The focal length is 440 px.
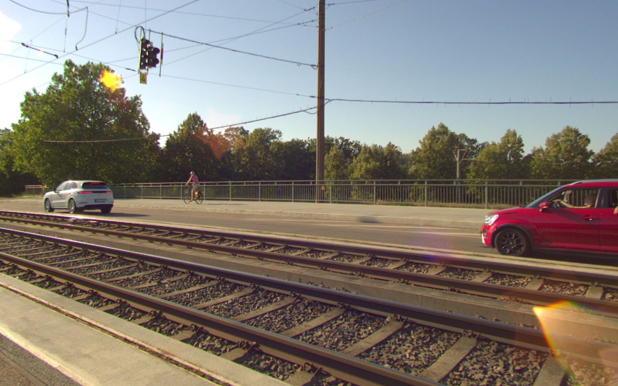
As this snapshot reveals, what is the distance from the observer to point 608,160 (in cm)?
6882

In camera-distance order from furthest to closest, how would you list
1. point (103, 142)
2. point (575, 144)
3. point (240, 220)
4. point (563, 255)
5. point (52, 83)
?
1. point (575, 144)
2. point (52, 83)
3. point (103, 142)
4. point (240, 220)
5. point (563, 255)

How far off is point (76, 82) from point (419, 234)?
45.2 meters

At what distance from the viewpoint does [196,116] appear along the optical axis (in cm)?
6309

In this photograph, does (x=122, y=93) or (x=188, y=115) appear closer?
(x=122, y=93)

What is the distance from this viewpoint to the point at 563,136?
67693 mm

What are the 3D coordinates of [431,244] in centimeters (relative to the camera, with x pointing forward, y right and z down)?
(1092, 290, 120)

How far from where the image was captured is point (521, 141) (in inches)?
2626

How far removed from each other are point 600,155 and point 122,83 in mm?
68191

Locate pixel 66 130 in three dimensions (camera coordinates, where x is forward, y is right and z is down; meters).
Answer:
(43.42, -25.36, -6.29)

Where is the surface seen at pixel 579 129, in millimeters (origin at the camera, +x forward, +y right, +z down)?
(67240, 39068, -9141)

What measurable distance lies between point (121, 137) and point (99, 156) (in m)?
6.92

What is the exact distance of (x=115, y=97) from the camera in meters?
44.5

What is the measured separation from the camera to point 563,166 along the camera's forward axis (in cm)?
6588

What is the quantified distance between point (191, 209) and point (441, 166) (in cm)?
4850

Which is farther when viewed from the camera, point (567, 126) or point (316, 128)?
point (567, 126)

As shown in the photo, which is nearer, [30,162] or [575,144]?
[30,162]

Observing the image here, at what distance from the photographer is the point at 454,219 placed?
15.7 meters

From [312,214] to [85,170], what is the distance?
32.1 meters

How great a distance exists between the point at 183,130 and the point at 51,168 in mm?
23148

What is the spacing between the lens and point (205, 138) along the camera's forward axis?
63.4 m

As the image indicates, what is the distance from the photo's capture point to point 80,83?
1849 inches

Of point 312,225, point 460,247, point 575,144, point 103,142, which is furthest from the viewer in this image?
point 575,144
